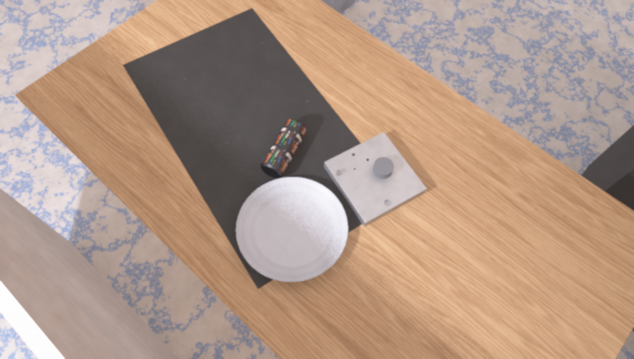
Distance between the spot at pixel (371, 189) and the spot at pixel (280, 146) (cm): 22
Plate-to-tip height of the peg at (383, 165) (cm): 2
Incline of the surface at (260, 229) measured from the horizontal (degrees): 0
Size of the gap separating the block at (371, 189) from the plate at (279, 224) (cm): 2
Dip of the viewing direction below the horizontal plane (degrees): 63
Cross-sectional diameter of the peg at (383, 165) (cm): 4
